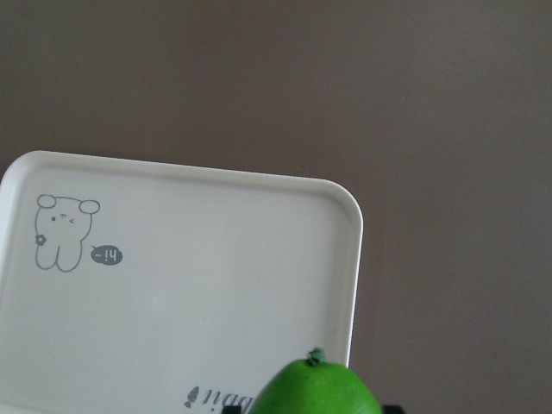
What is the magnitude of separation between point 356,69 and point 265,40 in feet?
0.269

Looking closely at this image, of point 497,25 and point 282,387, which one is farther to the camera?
point 497,25

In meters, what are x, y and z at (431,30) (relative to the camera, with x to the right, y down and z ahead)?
(0.124, -0.141, 0.320)

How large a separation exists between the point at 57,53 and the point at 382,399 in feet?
1.332

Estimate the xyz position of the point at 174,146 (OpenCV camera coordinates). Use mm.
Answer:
(-87, -51, 340)

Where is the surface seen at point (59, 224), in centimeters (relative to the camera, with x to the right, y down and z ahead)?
(-18.7, 1.6, 34.4)

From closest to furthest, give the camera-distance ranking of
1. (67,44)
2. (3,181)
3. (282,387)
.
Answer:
(282,387), (3,181), (67,44)

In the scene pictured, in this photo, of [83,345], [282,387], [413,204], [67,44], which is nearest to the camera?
[282,387]

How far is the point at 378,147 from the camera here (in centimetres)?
31.4

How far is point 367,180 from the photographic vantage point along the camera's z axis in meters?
0.311

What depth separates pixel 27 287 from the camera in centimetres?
34.0

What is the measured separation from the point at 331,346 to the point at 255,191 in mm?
132

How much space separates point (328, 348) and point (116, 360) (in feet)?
0.556

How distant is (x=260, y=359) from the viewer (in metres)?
0.303

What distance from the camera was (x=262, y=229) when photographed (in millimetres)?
317

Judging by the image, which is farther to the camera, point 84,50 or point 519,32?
point 84,50

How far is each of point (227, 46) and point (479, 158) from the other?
226 millimetres

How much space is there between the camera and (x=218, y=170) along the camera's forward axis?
325 millimetres

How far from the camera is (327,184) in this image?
0.308m

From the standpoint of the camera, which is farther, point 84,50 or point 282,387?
point 84,50

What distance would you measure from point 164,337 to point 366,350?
15.7 cm

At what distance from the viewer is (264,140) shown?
1.078ft

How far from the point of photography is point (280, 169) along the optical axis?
0.323 metres
